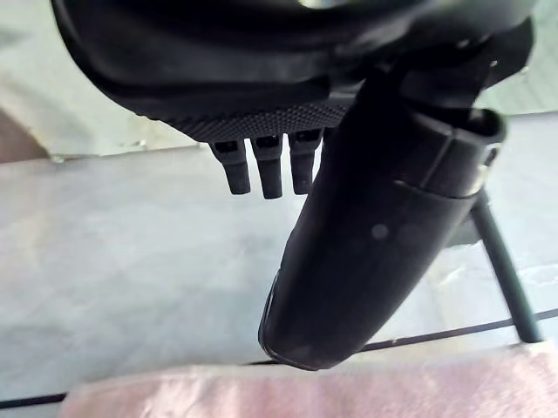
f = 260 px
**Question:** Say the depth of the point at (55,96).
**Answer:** I'd say 23.2 centimeters.

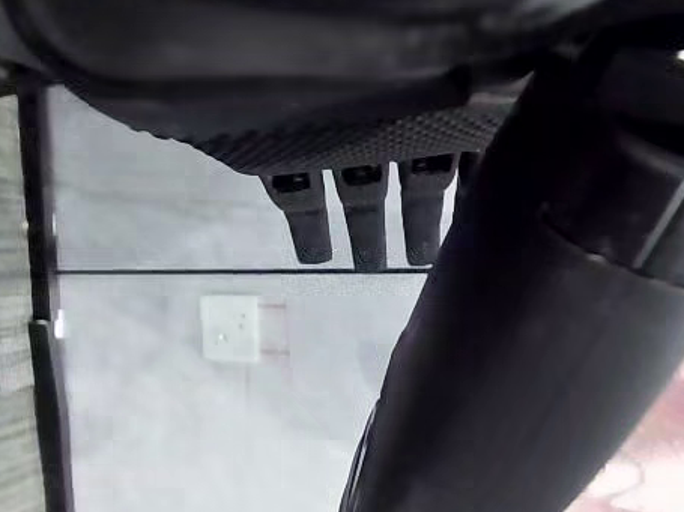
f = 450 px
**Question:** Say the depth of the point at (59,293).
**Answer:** I'd say 73.8 centimeters.

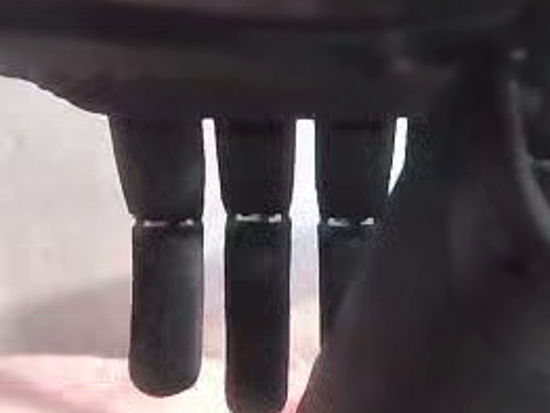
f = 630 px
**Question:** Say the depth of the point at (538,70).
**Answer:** I'd say 5.3 centimeters.

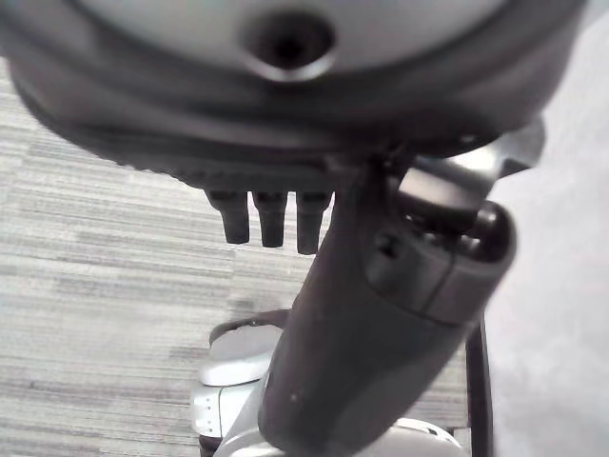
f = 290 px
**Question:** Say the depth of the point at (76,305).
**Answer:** I'd say 59.4 centimeters.

